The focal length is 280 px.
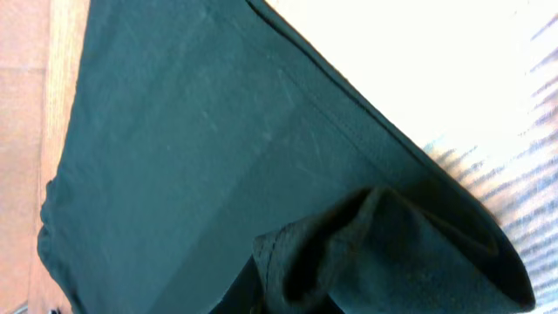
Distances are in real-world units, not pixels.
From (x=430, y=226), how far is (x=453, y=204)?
1.5 cm

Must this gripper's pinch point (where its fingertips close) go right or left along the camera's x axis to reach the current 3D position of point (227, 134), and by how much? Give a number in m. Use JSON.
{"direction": "left", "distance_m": 0.034}

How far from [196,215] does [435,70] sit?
0.207 meters

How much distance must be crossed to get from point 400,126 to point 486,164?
0.124 ft

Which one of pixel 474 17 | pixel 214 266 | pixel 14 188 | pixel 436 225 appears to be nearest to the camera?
pixel 474 17

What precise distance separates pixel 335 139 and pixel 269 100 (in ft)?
0.160

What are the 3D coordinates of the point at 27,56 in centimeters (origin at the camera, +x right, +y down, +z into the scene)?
(-32.7, -13.1, 36.9)

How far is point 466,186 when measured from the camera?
123mm

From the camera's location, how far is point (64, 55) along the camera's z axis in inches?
13.60

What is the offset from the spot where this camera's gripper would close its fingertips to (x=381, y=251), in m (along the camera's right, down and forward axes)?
(0.055, 0.015, 0.053)

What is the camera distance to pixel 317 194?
0.170 meters

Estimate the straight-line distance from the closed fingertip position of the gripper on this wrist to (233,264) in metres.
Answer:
0.148

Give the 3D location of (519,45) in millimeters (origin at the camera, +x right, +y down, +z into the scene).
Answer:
(90, -41, 104)

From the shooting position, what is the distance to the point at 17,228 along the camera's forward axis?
1.914ft

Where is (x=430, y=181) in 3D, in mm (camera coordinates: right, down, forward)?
(72, 12, 131)

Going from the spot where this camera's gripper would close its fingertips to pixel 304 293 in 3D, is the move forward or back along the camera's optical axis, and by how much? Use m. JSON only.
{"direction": "back", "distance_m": 0.034}

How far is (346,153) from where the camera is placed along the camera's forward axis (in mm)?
155

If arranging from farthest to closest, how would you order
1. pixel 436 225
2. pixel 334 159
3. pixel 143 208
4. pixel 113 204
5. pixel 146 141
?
1. pixel 113 204
2. pixel 143 208
3. pixel 146 141
4. pixel 334 159
5. pixel 436 225

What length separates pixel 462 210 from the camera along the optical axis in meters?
0.126

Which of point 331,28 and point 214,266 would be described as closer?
point 331,28

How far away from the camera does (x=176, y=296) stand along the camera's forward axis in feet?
0.965

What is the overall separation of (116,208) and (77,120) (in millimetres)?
124

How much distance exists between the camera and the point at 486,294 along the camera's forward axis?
122 millimetres

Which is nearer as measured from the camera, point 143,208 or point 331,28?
point 331,28

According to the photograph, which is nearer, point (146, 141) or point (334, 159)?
point (334, 159)

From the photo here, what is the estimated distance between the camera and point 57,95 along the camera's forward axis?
0.384 m

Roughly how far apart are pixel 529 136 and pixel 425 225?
0.180ft
